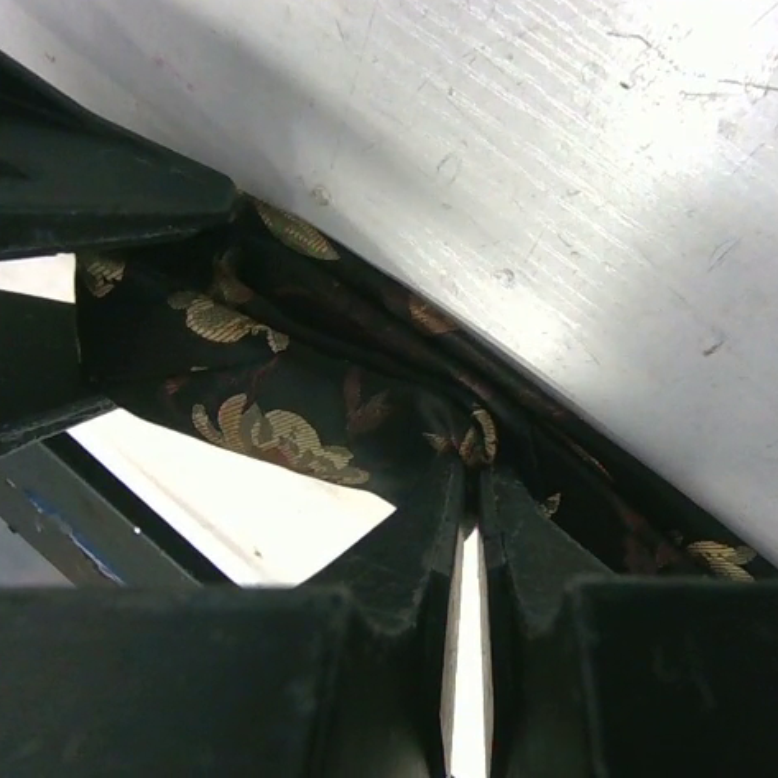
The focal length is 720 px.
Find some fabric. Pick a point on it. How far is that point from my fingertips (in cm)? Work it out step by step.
Where the fingertips would meet: pixel (468, 470), depth ~ 14.9 cm
Fabric: pixel (263, 346), depth ~ 14.9 cm
Forward = object depth - fingertip depth = 14.9 - 14.9 = 0.0 cm
Right of the fingertips ~ -4.3 cm
Down from the fingertips ~ -2.6 cm
Distance = sqrt(forward**2 + right**2 + down**2) = sqrt(0.0**2 + (-4.3)**2 + (-2.6)**2) = 5.0 cm
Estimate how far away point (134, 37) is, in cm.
14.6
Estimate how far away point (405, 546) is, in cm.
9.3
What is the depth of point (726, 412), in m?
0.121
